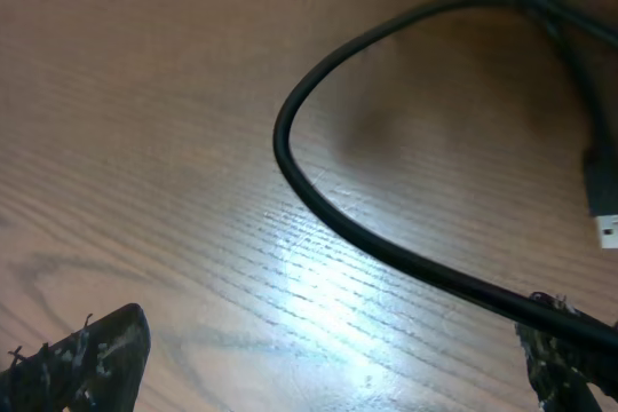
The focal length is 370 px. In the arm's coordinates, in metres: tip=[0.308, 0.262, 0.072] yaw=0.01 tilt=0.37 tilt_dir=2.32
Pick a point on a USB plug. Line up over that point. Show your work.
USB plug: pixel (617, 206)
Spot straight below the gripper: (369, 252)
Error right in the picture ~ 0.096 m
Error up in the picture ~ 0.027 m
Picture right, in the arm's axes = (cos(yaw), sin(yaw)) = (cos(0.01), sin(0.01)) = (1.000, 0.010)
Picture up, in the arm's axes = (-sin(yaw), cos(yaw)) = (-0.010, 1.000)
Move = error right * picture right + error up * picture up = 0.096 * (1.000, 0.010) + 0.027 * (-0.010, 1.000) = (0.096, 0.028) m
Target = tip + move = (0.308, 0.262) + (0.096, 0.028) = (0.404, 0.290) m
Distance to move = sqrt(0.096**2 + 0.028**2) = 0.100 m
Lined up already (within 0.02 m)? 0.100 >= 0.02, so no
